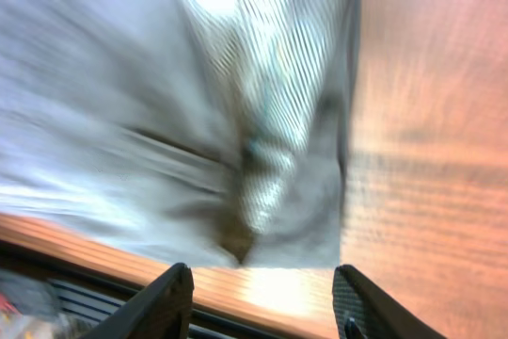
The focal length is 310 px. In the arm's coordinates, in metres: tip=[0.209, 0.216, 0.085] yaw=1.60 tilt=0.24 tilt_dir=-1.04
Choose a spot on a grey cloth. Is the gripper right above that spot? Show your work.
Grey cloth: at (156, 108)
Going straight down, the gripper lands at: (296, 151)
Error right in the picture ≈ -0.084 m
Error up in the picture ≈ 0.016 m
Picture right, in the arm's axes = (cos(yaw), sin(yaw)) = (cos(1.60), sin(1.60)) = (-0.029, 1.000)
Picture up, in the arm's axes = (-sin(yaw), cos(yaw)) = (-1.000, -0.029)
Move = error right · picture right + error up · picture up = -0.084 · (-0.029, 1.000) + 0.016 · (-1.000, -0.029) = (-0.014, -0.084) m
New position = tip + move = (0.209, 0.216) + (-0.014, -0.084) = (0.195, 0.132) m
Distance to move = √((-0.014)² + (-0.084)²) = 0.085 m
Lined up (within 0.02 m)? 0.085 ≥ 0.02, so no
